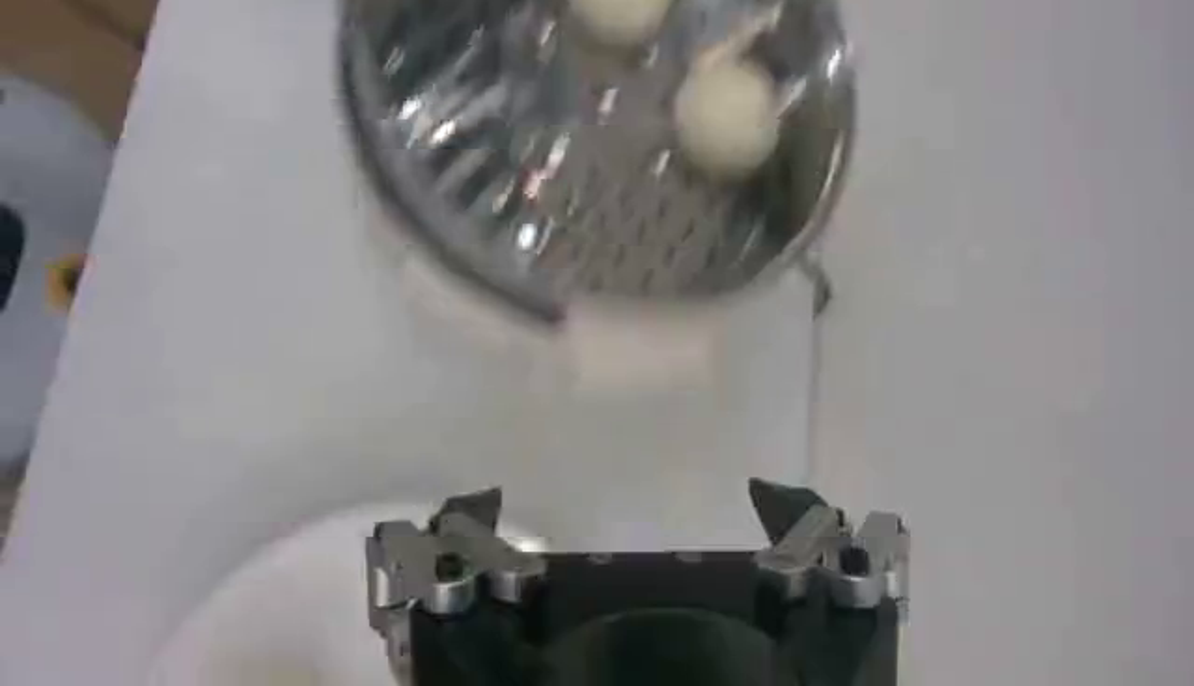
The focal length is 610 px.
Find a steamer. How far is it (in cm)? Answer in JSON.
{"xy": [562, 189], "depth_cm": 36.7}
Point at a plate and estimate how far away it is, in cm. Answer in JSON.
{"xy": [243, 617], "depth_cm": 38.4}
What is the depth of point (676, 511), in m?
0.524
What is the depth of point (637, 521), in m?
0.509
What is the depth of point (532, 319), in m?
0.347
